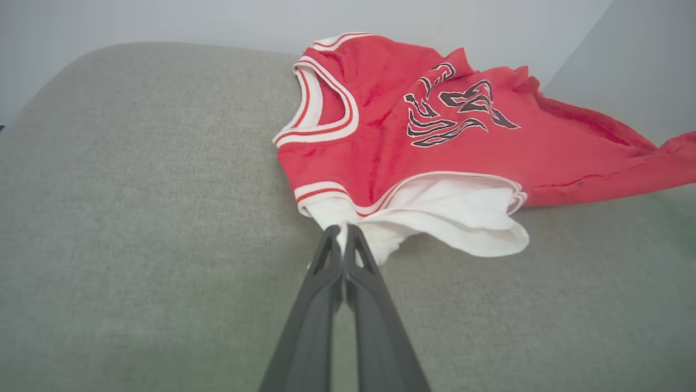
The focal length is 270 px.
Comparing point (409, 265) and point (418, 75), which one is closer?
point (409, 265)

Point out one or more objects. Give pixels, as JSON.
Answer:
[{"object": "sleeve", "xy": [446, 217]}]

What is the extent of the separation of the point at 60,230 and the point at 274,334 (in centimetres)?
16.9

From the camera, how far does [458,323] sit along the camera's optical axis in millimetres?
185

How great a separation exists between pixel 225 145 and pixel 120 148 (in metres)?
0.09

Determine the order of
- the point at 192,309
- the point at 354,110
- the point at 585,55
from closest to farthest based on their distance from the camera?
the point at 192,309, the point at 354,110, the point at 585,55

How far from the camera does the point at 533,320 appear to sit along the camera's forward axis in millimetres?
195

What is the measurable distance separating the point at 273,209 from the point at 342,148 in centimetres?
7.5

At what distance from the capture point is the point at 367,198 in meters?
0.20

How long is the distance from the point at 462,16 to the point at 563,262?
20.40 inches

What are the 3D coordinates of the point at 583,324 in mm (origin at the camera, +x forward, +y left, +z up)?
(201, -186, -92)

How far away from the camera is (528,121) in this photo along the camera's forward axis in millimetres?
315

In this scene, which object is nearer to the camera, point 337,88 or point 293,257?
point 293,257

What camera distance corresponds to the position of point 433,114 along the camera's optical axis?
10.89 inches

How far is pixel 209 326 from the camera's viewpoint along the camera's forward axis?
15.8 centimetres

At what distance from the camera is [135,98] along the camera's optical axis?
0.846ft

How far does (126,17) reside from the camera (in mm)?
469

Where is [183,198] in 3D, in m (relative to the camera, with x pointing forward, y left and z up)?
(0.199, 0.125, 0.008)
